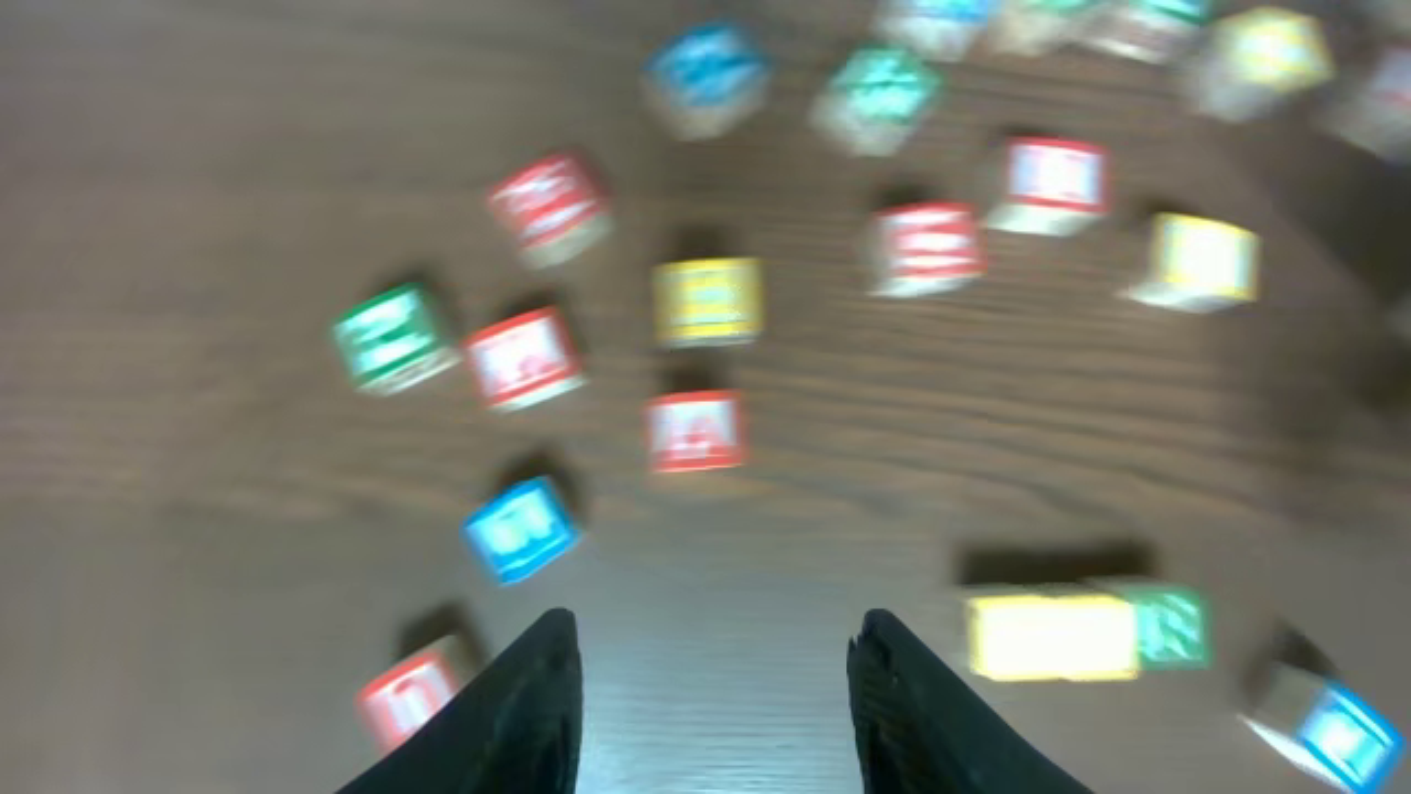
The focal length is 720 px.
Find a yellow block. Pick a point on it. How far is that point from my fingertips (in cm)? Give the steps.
Where the fingertips would meet: pixel (703, 651), depth ≈ 9.5 cm
Yellow block: pixel (1046, 638), depth ≈ 28.0 cm
Ahead = object depth - fingertip depth = 28.0 - 9.5 = 18.5 cm
Right of the fingertips ≈ 13.3 cm
Down from the fingertips ≈ 6.1 cm
Straight-line distance = sqrt(ahead^2 + right^2 + down^2) = sqrt(18.5^2 + 13.3^2 + 6.1^2) = 23.6 cm
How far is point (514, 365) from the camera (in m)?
0.282
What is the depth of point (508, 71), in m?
0.326
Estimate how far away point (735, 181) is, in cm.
32.5
